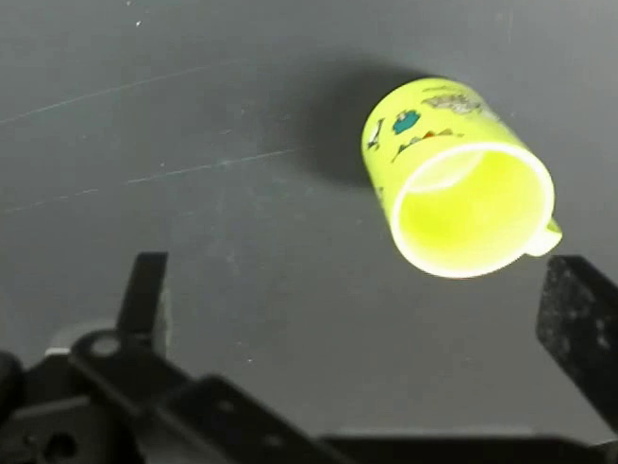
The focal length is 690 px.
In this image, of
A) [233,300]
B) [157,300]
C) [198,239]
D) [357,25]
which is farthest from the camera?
[233,300]

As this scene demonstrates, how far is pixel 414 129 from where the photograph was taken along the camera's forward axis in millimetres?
393

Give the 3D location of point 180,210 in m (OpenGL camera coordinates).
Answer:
(-0.089, 0.015, -0.474)

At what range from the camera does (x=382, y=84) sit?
1.443 ft

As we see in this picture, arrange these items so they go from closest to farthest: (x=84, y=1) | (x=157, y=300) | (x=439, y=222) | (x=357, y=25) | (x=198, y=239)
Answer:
(x=157, y=300), (x=84, y=1), (x=357, y=25), (x=439, y=222), (x=198, y=239)

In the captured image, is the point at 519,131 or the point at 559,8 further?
the point at 519,131

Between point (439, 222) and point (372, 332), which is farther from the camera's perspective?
point (372, 332)

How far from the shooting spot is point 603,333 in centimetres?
14.3

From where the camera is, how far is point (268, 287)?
520mm

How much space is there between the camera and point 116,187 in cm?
46.0

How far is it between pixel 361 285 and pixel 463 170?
11.8cm

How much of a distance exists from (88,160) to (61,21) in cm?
9.4

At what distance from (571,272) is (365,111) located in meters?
0.307

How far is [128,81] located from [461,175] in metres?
0.224

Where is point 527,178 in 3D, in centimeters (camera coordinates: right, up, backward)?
(11.8, 3.0, -39.1)

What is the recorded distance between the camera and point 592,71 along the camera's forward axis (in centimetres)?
45.1

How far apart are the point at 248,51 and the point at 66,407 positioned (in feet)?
1.111

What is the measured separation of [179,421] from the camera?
0.292 feet

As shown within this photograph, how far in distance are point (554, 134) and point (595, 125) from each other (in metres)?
0.026

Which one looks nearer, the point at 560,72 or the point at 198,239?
the point at 560,72

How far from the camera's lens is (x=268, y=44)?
0.417 meters

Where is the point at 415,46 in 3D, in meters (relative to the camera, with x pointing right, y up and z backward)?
(0.064, 0.114, -0.429)

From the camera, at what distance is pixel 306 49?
0.421 m
